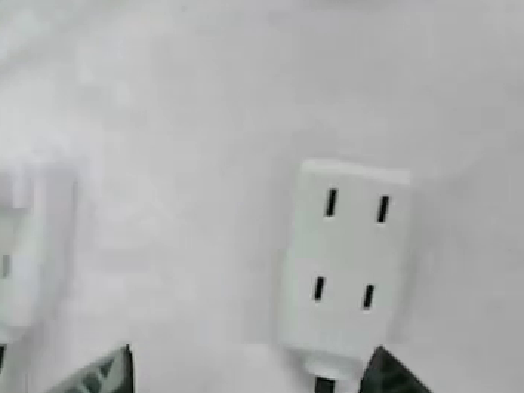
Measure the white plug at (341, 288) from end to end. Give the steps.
Actual size ≈ 5.9 cm
Opposite edges: (328, 377), (359, 167)
Size in the image = √((359 − 328)² + (377 − 167)²) = 212 px
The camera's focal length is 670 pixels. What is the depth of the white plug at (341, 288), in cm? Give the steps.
Depth = focal length × actual size / size in the image = 670 × 5.9 / 212 = 18.6 cm
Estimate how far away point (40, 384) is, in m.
0.21
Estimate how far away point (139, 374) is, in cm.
20.1
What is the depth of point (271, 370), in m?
0.19
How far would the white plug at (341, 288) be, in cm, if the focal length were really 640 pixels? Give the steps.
Depth = focal length × actual size / size in the image = 640 × 5.9 / 212 = 17.8 cm
